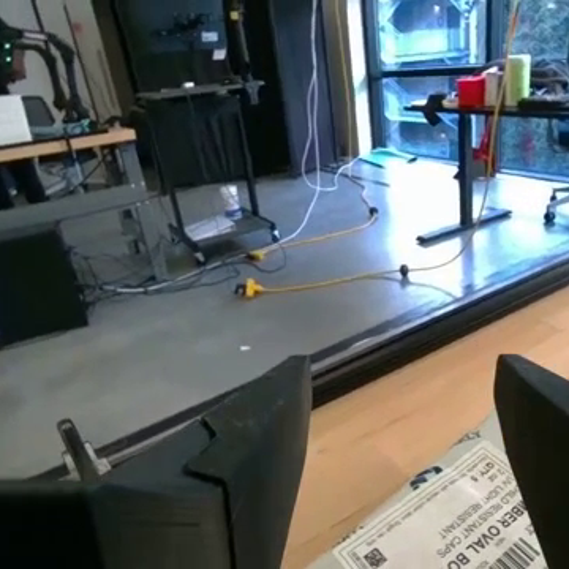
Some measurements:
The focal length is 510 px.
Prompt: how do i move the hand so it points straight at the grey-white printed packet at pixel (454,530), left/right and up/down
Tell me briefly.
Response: Just 3.5 cm right and 12.7 cm down.

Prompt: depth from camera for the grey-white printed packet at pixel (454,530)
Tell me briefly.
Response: 23.2 cm or so.

